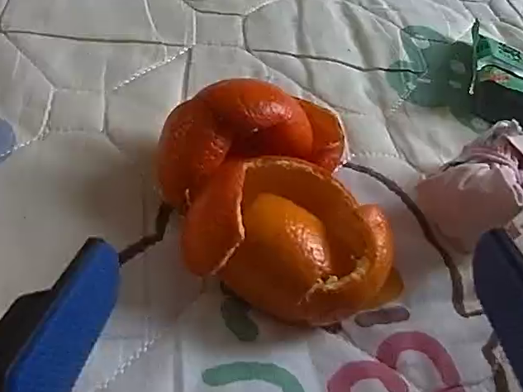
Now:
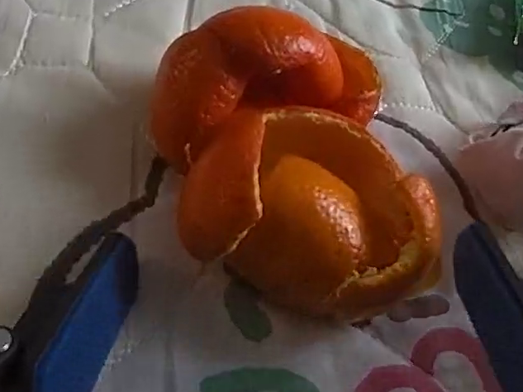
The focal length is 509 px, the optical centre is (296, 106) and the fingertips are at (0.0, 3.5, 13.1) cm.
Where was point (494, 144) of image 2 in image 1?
[443, 179]
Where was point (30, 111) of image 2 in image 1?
[56, 168]
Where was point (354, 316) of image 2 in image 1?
[324, 320]
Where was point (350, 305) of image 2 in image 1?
[318, 309]
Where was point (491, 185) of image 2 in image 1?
[442, 215]
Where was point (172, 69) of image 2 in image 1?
[172, 132]
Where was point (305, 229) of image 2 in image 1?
[277, 247]
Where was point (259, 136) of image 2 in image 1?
[240, 179]
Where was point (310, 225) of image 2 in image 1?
[282, 244]
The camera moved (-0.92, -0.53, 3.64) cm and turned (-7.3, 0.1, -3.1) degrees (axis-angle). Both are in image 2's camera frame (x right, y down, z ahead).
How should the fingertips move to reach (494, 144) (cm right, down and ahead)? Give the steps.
In image 1: (443, 179)
Lens distortion: too large to triangulate
Depth by eye ≈ 15.5 cm
Right of the camera ≈ 6.4 cm
Down from the camera ≈ 1.2 cm
From the fingertips = (right, down, depth) − fingertips = (6.4, 1.2, 15.5) − (0.0, 3.5, 13.1) = (6.4, -2.3, 2.4) cm
Would the fingertips close on that exact spot? no
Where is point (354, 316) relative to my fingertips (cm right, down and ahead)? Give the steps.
In image 1: (324, 320)
Lens distortion: significant, but it mostly cancels in the depth
With the camera's turn undone = (324, 320) rotated by (7.3, -0.1, 3.1) degrees = (313, 248)
Parallax in y = 248 − 316 = -68 px
Pixels from centre = 248 − 106 = 142 px
Depth = (focal length × move down − pixels from centre × move ahead) / parallax = (509 × (-0.53) − 142 × 3.64) / (-68) = (-269.77 − 516.88) / (-68) = -786.65 / (-68) = 11.6 cm
Right of the camera ≈ 1.4 cm
Down from the camera ≈ 5.1 cm
From the fingertips = (right, down, depth) − fingertips = (1.4, 5.1, 11.6) − (0.0, 3.5, 13.1) = (1.4, 1.6, -1.5) cm
Would the fingertips close on that exact spot? maybe
